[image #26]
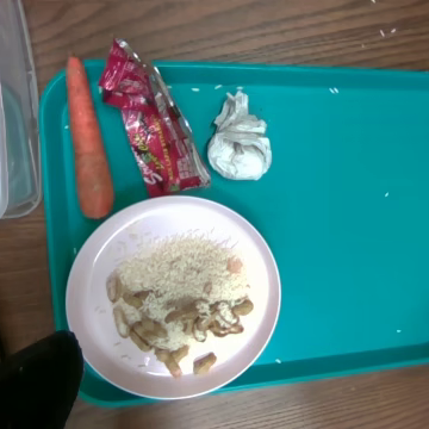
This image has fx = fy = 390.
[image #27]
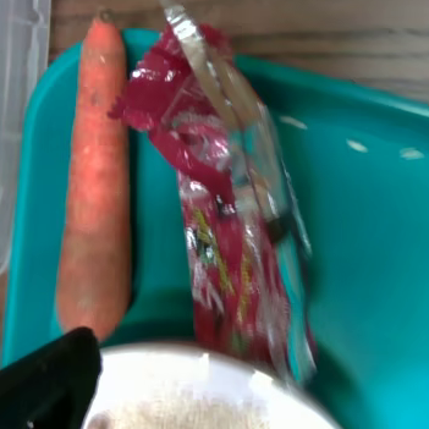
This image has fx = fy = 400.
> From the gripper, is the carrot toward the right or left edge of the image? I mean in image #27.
Left.
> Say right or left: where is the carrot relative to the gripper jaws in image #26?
Left.
